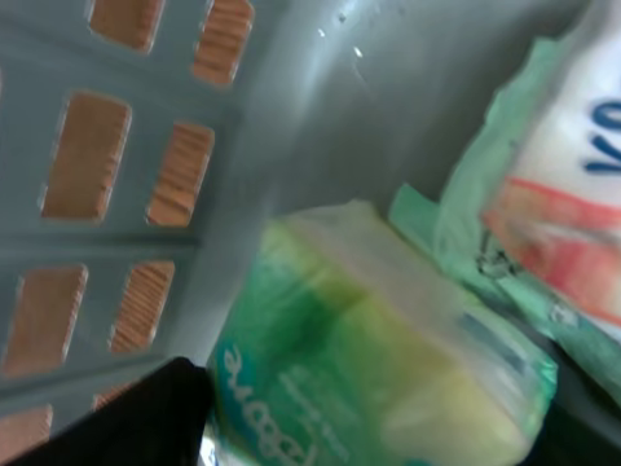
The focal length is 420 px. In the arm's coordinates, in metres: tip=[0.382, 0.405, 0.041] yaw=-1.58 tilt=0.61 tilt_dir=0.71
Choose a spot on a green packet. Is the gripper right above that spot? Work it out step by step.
Green packet: at (374, 373)
Where the gripper would land: (336, 383)
Error right in the image ≈ 0.020 m
Error up in the image ≈ 0.013 m
Image right, in the arm's axes = (cos(yaw), sin(yaw)) = (cos(-1.58), sin(-1.58)) = (-0.009, -1.000)
Image up, in the arm's axes = (-sin(yaw), cos(yaw)) = (1.000, -0.009)
Move = error right × image right + error up × image up = 0.020 × (-0.009, -1.000) + 0.013 × (1.000, -0.009) = (0.013, -0.020) m
Goal = tip + move = (0.382, 0.405) + (0.013, -0.020) = (0.395, 0.385) m
Length of the move = √(0.013² + (-0.020)²) = 0.024 m
Lined up (within 0.02 m)? 0.024 ≥ 0.02, so no
